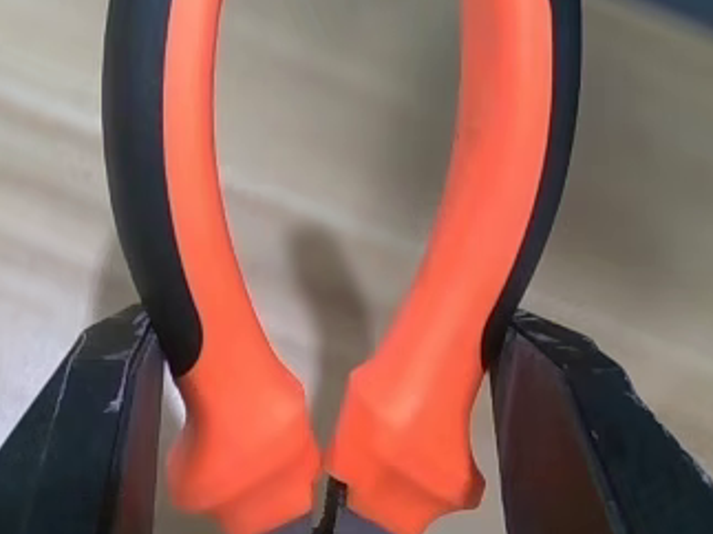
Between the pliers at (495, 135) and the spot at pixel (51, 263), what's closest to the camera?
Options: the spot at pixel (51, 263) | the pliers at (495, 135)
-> the pliers at (495, 135)
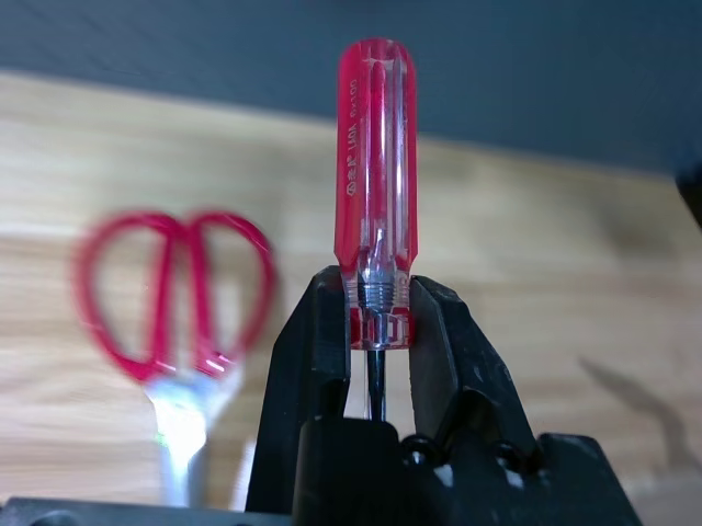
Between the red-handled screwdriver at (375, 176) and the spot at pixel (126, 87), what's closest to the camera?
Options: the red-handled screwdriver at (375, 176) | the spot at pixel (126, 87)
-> the red-handled screwdriver at (375, 176)
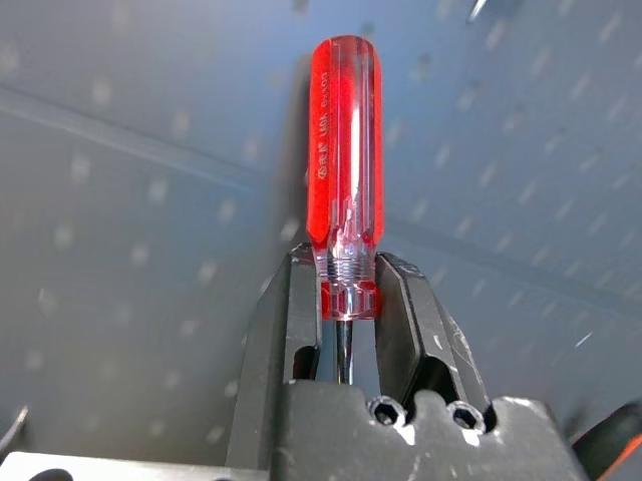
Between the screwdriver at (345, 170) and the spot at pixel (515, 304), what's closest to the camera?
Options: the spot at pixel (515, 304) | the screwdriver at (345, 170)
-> the screwdriver at (345, 170)
